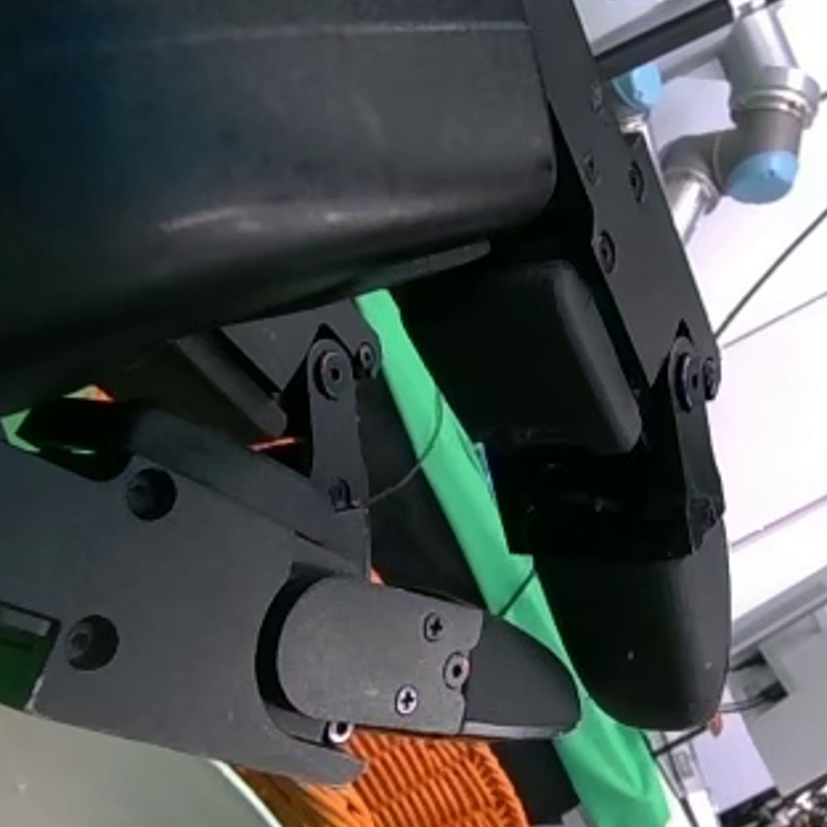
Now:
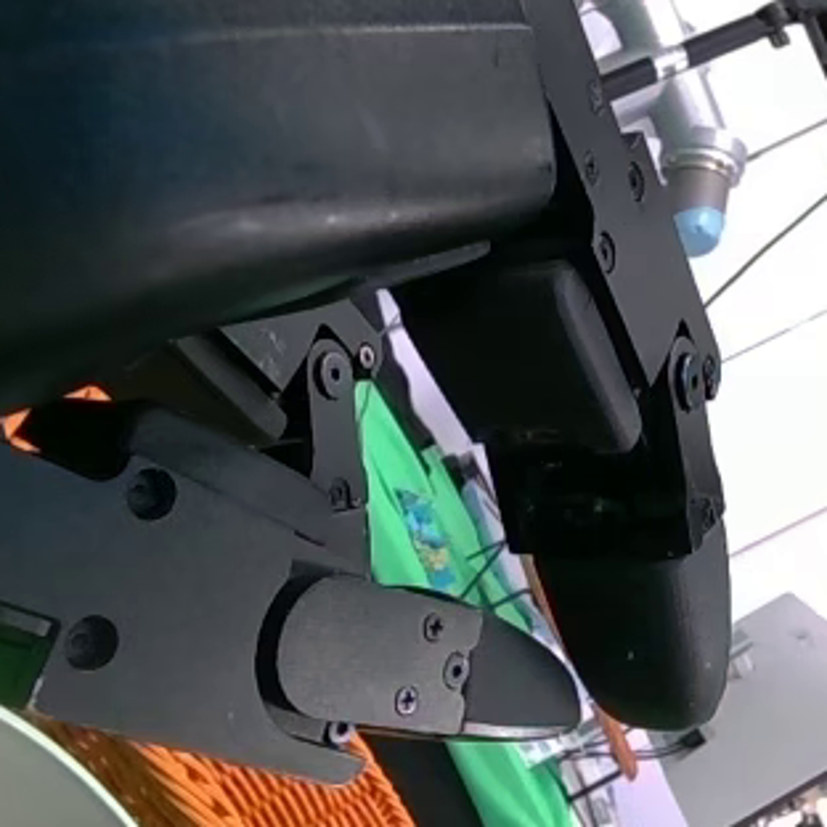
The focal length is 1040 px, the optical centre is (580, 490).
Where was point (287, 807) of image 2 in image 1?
[388, 770]
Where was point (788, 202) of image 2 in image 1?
out of view
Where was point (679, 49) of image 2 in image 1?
out of view
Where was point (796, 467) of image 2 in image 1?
out of view
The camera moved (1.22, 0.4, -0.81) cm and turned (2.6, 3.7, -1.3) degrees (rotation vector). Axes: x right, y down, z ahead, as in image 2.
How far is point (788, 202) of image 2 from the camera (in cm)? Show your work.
Same point in image 1: out of view, so can't triangulate
Estimated depth ≈ 184.3 cm
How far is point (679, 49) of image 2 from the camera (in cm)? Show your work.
Same point in image 1: out of view, so can't triangulate
Estimated depth ≈ 92.4 cm
